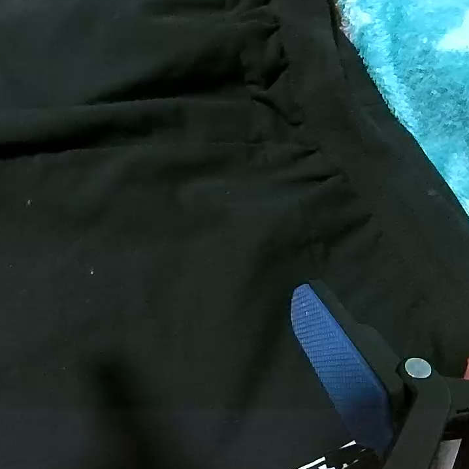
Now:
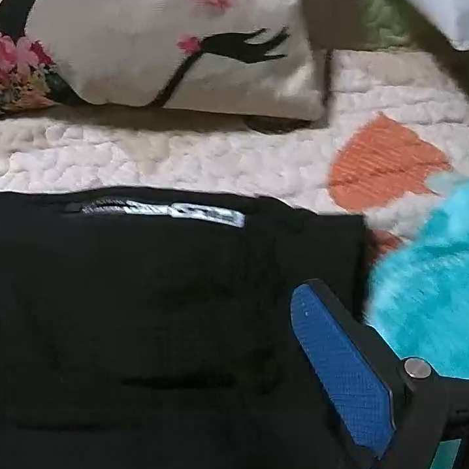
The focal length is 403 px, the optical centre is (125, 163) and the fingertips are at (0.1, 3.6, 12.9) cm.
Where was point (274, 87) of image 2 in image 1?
out of view
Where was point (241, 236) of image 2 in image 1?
out of view
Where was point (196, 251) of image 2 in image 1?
out of view
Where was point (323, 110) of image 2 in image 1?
out of view
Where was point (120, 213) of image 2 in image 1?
out of view
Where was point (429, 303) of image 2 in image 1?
out of view
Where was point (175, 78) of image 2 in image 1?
out of view
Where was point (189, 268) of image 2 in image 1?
[162, 4]
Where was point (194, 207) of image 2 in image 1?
out of view
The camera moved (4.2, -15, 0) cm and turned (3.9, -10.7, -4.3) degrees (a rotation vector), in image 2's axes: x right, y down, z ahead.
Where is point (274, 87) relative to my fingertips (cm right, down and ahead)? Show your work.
In image 1: out of view, so can't triangulate
Depth by eye ≈ 27.8 cm
Right of the camera ≈ 10.9 cm
Down from the camera ≈ -5.6 cm
From the fingertips = (right, down, depth) - fingertips = (10.9, -5.6, 27.8) - (0.1, 3.6, 12.9) = (10.8, -9.2, 14.9) cm
Between the fingers? no
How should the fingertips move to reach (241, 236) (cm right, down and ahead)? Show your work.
In image 1: out of view, so can't triangulate
Depth by eye ≈ 23.3 cm
Right of the camera ≈ 7.0 cm
Down from the camera ≈ 4.4 cm
From the fingertips = (right, down, depth) - fingertips = (7.0, 4.4, 23.3) - (0.1, 3.6, 12.9) = (6.9, 0.8, 10.4) cm
Between the fingers? no
